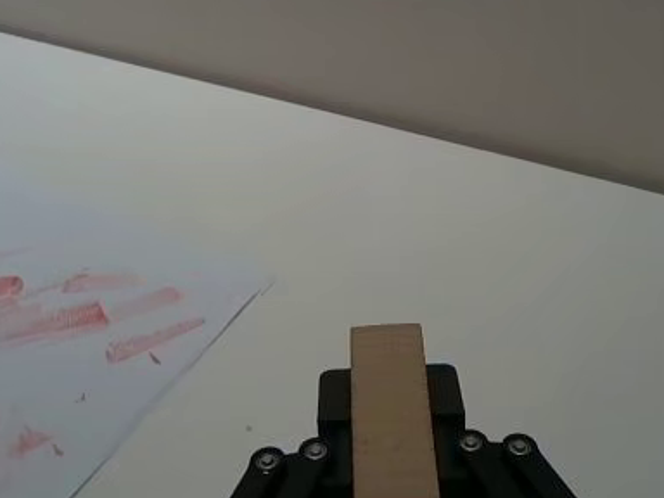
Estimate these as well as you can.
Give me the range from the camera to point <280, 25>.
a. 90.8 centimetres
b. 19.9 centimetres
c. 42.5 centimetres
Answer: c. 42.5 centimetres
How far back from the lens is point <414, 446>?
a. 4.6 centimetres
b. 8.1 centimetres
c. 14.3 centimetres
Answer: c. 14.3 centimetres
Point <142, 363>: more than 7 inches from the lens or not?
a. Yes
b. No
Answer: a. Yes
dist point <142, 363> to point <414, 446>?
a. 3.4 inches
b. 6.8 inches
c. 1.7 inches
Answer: b. 6.8 inches
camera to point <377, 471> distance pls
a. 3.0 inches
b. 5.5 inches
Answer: b. 5.5 inches
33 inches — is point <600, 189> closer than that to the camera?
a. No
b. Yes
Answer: b. Yes
